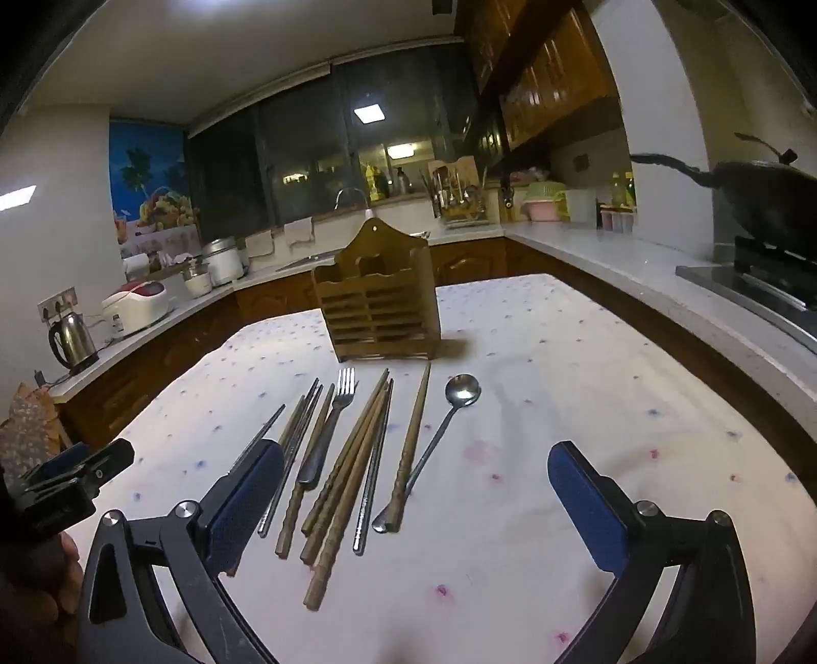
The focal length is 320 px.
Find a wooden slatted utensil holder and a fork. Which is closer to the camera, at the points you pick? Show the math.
Wooden slatted utensil holder: pixel (376, 296), depth: about 38.4 cm
Fork: pixel (313, 464), depth: about 26.8 cm
Depths: 26.8 < 38.4
Answer: fork
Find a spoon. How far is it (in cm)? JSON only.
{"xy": [463, 390], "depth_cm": 36.7}
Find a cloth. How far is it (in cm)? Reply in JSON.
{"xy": [489, 572], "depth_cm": 15.1}
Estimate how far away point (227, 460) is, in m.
0.274
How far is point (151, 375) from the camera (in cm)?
90.2
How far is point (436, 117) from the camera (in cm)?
171.5
